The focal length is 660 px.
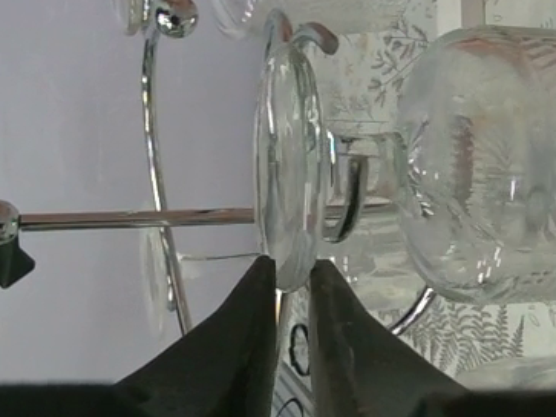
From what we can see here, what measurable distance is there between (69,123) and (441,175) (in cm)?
70.1

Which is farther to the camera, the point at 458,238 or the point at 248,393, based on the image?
the point at 458,238

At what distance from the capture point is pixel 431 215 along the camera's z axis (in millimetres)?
163

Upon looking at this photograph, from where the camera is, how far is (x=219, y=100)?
33.17 inches

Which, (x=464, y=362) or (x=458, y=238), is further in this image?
(x=464, y=362)

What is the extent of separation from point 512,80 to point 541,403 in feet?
0.446

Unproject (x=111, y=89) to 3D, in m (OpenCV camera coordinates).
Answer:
(-0.201, -0.144, 0.800)

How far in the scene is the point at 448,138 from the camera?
0.521 ft

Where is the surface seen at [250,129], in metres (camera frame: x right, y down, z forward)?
(-0.035, -0.103, 0.864)

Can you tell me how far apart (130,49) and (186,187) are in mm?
184

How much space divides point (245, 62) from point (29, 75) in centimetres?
25.9

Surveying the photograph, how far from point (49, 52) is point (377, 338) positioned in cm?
75.9

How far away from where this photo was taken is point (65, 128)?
791mm

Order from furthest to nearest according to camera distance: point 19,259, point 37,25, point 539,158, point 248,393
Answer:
point 37,25 > point 19,259 > point 539,158 > point 248,393

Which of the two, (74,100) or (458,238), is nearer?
(458,238)

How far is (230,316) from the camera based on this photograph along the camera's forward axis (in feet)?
0.336

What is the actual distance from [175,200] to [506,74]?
0.719 m

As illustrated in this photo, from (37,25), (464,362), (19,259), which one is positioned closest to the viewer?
(19,259)

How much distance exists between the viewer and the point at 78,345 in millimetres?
846

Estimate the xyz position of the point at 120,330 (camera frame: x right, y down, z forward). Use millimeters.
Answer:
(-201, 155, 860)

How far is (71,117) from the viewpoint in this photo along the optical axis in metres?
0.792

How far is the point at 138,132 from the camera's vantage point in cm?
82.1

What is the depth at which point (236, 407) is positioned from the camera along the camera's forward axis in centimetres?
7.2
